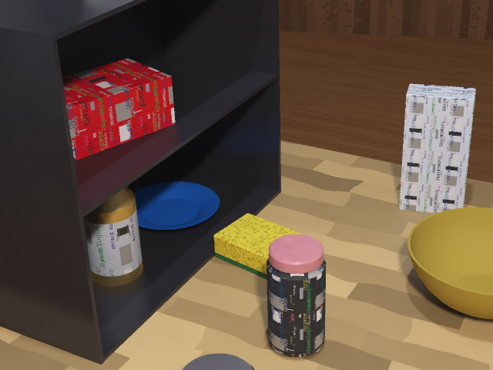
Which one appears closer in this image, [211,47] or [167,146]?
[167,146]

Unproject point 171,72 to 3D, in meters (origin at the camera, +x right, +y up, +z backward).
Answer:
(-0.108, 0.163, -1.174)

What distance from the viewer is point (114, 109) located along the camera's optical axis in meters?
0.938

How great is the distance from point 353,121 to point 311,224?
76.37 inches

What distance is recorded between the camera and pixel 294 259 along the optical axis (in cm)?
85.0

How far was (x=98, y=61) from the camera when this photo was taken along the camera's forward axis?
43.46 inches

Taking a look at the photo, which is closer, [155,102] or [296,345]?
[296,345]

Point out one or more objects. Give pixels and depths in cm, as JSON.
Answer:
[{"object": "jar", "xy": [296, 295], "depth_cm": 86.0}, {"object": "box", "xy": [436, 147], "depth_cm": 112.6}]

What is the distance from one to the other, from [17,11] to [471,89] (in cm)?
61.9

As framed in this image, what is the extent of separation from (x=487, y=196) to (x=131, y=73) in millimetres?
568

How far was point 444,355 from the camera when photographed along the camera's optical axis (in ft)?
2.956

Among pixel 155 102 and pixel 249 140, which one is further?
pixel 249 140

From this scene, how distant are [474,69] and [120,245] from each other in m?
2.785

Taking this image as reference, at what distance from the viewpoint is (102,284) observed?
1.032m

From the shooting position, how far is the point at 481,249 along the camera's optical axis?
1046 mm

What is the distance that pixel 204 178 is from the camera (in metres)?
1.282

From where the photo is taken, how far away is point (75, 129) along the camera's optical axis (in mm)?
912

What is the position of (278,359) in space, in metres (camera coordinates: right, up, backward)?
(0.036, -0.194, -0.905)
